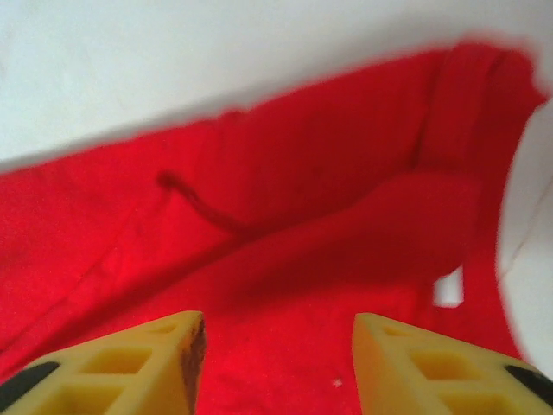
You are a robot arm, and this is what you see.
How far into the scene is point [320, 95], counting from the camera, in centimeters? around 14.2 cm
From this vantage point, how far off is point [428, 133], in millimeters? around 135 mm
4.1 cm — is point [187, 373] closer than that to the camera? no
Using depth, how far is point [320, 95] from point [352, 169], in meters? around 0.034 m
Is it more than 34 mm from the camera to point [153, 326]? yes
